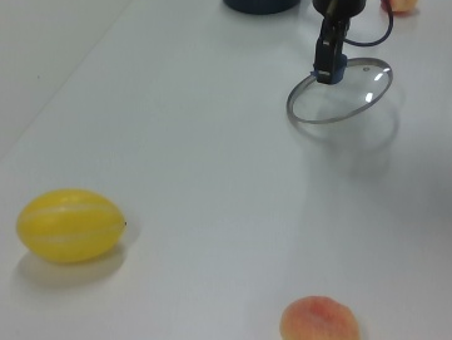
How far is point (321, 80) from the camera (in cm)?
115.6
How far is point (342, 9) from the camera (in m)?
1.061
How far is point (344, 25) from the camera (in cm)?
110.1
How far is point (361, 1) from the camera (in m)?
1.062
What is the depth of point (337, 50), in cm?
111.6
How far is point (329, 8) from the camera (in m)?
1.067
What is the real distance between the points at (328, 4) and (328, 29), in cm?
4.1
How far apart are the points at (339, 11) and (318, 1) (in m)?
0.034
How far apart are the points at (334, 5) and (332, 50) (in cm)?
6.3
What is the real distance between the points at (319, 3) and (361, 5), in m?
0.057
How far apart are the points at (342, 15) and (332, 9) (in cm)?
1.7
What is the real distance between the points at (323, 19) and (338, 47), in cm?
4.6
